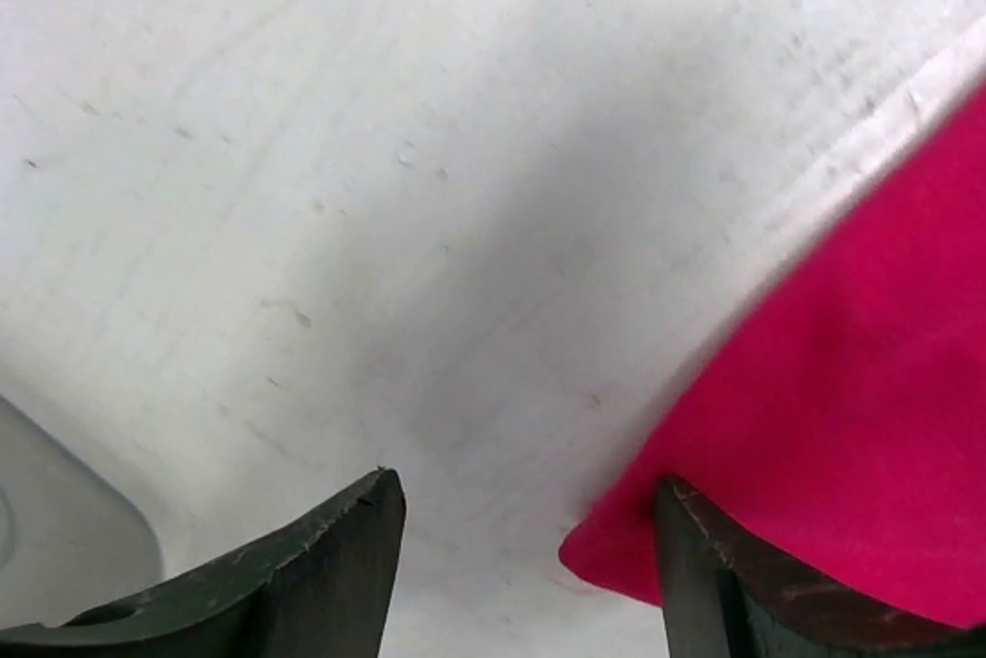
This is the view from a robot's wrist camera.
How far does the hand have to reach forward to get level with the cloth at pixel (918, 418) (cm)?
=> 0.5 cm
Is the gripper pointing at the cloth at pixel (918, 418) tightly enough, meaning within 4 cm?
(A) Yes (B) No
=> B
